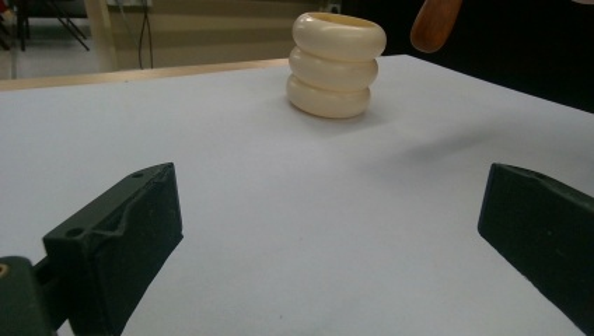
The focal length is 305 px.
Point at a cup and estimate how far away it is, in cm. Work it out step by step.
Position in the image: (336, 65)
Edges: (289, 60), (377, 71)
Span in the image = sqrt((377 - 289)^2 + (71 - 60)^2) = 89 px
Actual span ≈ 9.8 cm
Distance = focal length * actual span / span in the image = 305 * 9.8 / 89 = 33.6 cm
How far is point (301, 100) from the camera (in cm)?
34.6
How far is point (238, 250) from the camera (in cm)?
18.3
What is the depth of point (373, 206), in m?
0.233
